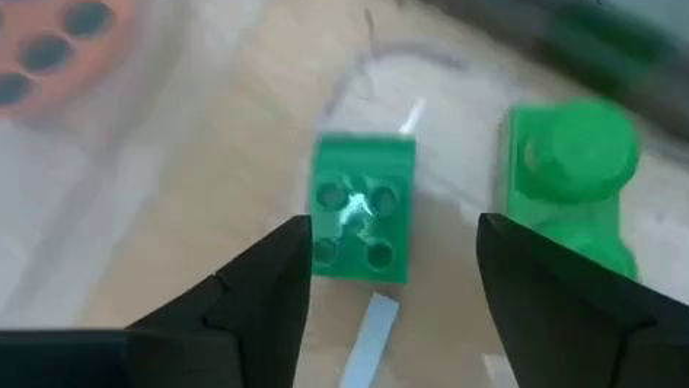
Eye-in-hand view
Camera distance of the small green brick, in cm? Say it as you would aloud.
fourteen centimetres
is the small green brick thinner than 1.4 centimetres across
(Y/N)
N
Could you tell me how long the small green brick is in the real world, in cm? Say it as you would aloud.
five centimetres
